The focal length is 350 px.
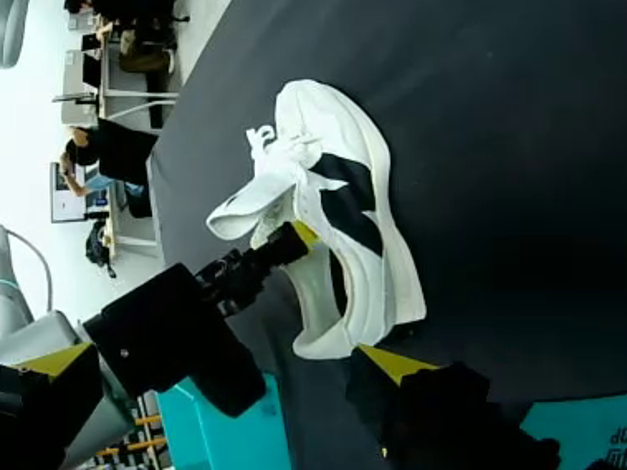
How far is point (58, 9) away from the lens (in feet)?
9.054

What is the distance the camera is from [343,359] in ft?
1.350

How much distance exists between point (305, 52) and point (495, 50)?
25.3 cm

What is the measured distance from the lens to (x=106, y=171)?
1924 millimetres

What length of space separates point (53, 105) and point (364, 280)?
3.799 m

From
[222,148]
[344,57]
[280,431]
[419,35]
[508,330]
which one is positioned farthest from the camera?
[222,148]

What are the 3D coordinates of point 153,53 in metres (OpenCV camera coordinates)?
(-1.490, -1.800, 2.833)

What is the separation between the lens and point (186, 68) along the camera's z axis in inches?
108.59

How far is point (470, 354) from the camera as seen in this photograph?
27.8 centimetres

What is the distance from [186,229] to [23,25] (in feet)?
1.970

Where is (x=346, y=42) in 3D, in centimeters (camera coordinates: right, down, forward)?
(4.8, -21.1, 34.9)

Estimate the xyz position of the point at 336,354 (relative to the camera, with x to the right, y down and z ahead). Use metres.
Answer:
(0.022, 0.098, 0.278)

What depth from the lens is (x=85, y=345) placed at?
3.48 inches

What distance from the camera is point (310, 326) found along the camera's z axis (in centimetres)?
31.7

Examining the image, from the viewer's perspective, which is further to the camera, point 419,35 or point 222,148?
point 222,148

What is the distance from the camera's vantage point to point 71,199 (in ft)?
8.608

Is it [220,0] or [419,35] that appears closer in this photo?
[419,35]

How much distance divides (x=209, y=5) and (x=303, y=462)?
2.946 m

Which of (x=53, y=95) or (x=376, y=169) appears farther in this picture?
(x=53, y=95)

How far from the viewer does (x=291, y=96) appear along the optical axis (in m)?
0.354

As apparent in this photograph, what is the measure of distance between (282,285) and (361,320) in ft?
0.794

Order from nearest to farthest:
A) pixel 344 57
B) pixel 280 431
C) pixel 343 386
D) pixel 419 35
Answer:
pixel 419 35, pixel 344 57, pixel 343 386, pixel 280 431

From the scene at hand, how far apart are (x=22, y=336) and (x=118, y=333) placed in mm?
60
